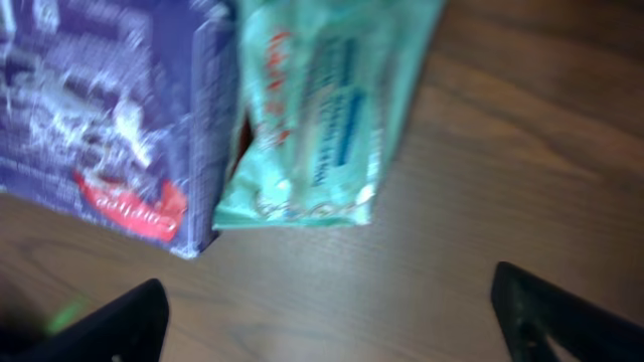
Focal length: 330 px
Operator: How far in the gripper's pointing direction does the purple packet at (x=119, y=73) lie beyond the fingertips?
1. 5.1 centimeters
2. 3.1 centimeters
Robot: 1. 5.1 centimeters
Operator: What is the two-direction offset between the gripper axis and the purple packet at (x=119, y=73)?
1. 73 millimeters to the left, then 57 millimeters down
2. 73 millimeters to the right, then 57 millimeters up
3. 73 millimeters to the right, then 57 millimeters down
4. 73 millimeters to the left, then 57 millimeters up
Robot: 4. 73 millimeters to the left, then 57 millimeters up
